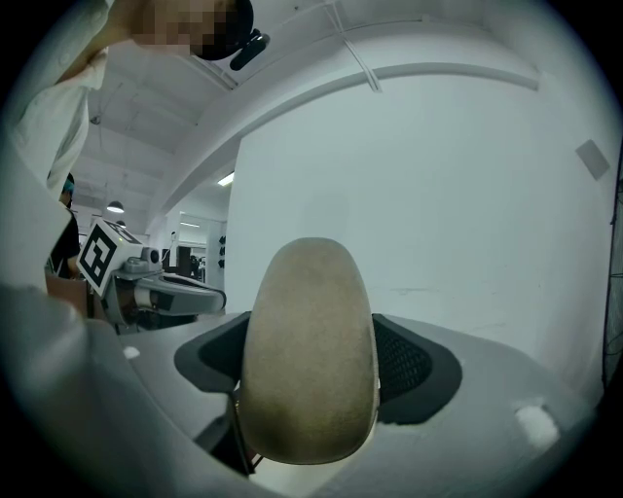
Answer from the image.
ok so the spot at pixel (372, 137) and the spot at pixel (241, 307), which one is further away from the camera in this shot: the spot at pixel (241, 307)
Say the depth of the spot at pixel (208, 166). 48 inches
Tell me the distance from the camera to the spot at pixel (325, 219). 22 inches
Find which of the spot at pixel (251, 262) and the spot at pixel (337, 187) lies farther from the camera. the spot at pixel (251, 262)
